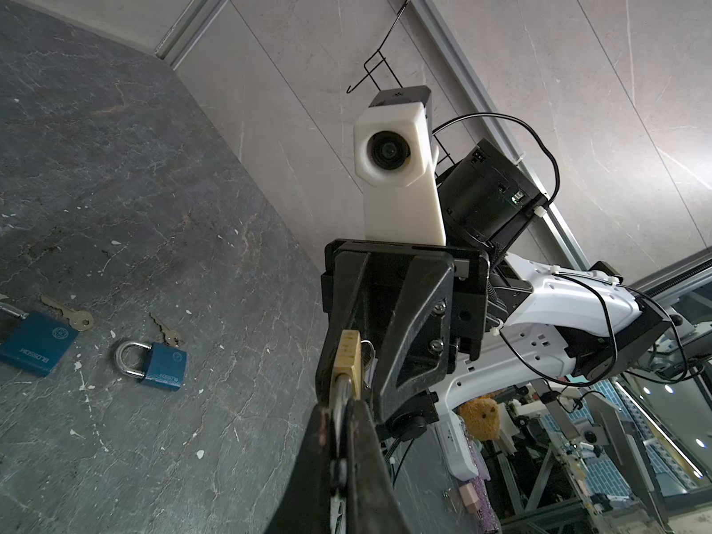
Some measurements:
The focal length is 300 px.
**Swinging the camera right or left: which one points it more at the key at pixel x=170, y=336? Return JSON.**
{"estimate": "left"}

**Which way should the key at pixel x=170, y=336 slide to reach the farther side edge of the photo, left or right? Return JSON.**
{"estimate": "right"}

